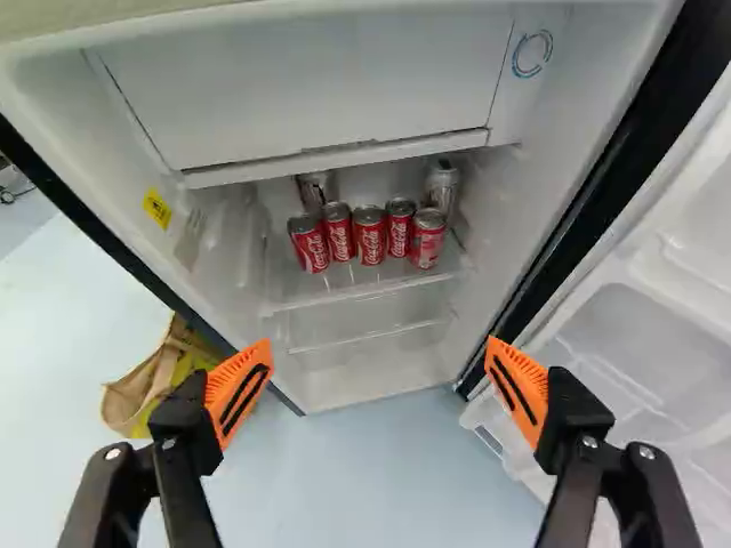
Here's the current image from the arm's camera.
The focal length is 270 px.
What is the depth value of pixel (x=99, y=441)? Measure in m. Just the number.
0.714
Can you tell me which is farther away, the fridge near (x=594, y=86) or pixel (x=252, y=295)?
pixel (x=252, y=295)
Pixel (x=592, y=265) — depth? Measure in m. Just the number.
0.278
